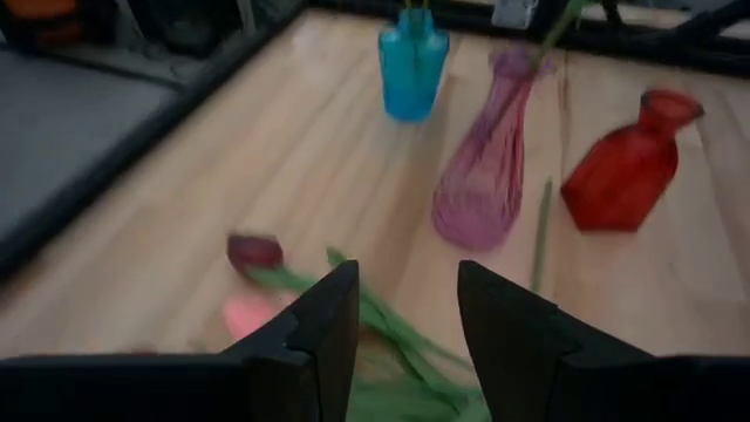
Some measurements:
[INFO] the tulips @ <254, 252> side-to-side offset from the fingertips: left: 100 millimetres
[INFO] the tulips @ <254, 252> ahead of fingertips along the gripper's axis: 152 millimetres
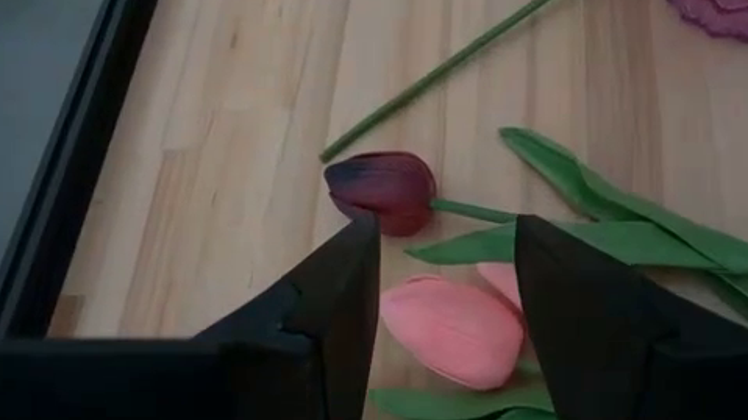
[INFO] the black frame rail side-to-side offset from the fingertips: left: 180 millimetres
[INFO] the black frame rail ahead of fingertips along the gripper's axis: 164 millimetres
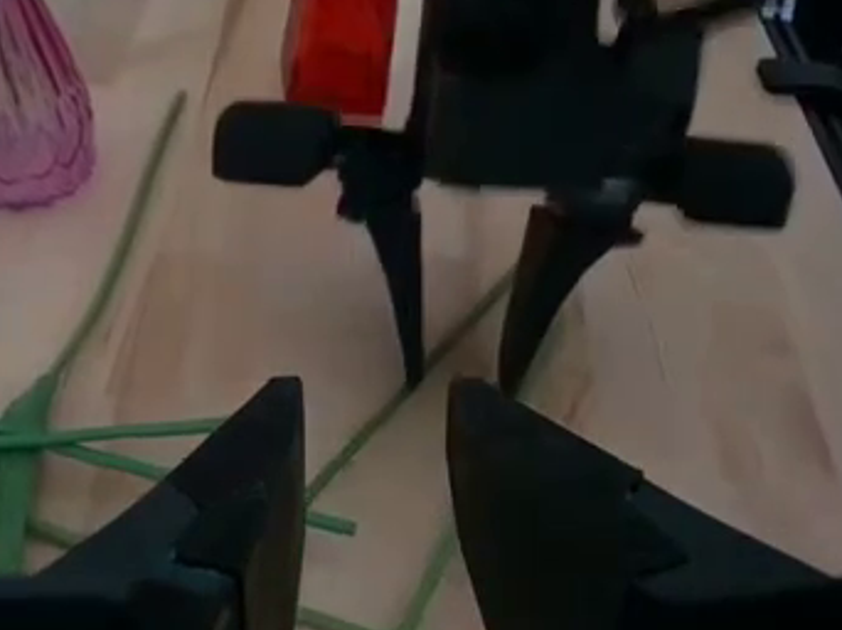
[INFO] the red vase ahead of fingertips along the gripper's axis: 295 millimetres
